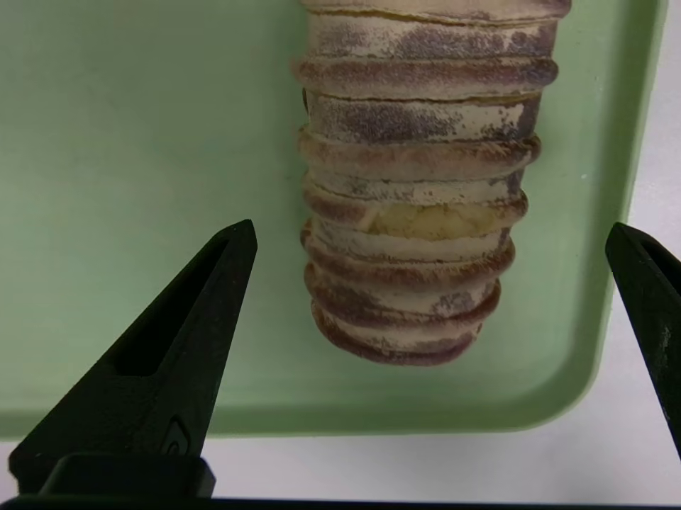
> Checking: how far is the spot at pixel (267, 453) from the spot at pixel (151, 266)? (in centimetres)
10.9 cm
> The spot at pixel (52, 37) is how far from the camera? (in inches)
5.9 in
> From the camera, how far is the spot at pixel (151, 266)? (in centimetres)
18.5 cm
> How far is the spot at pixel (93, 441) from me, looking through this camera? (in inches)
2.6 in
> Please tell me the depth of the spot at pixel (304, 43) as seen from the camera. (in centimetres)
14.2 cm
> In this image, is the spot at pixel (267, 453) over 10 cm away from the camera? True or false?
true
